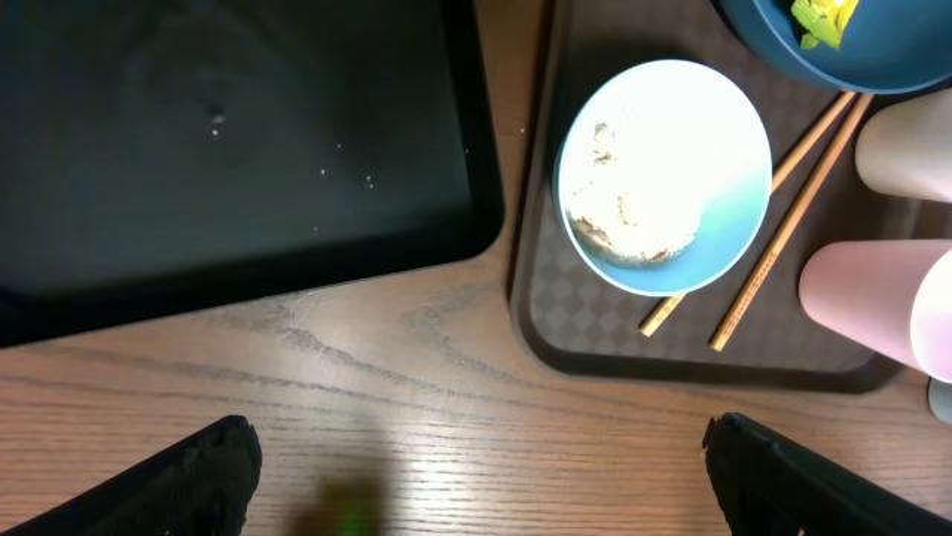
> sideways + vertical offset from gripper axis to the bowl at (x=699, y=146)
Right 0.126 m, then up 0.014 m.
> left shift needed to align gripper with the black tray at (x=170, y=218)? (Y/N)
Y.
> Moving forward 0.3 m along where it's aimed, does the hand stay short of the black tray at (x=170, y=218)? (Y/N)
N.
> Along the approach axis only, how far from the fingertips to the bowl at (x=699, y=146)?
0.208 m.
